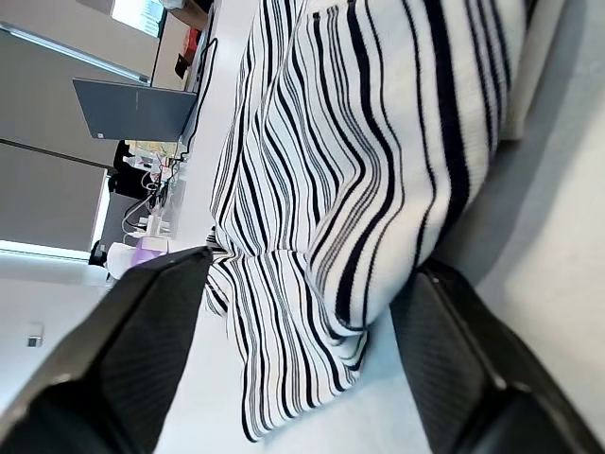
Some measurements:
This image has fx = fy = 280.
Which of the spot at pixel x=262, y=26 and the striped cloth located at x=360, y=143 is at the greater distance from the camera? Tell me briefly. I think the spot at pixel x=262, y=26.
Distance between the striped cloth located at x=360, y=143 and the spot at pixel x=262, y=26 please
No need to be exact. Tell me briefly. Somewhere around 0.19 meters.
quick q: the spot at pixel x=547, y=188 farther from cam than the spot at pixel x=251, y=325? no
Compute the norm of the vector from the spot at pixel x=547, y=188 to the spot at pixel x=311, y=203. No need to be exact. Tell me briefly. Around 0.08 meters.
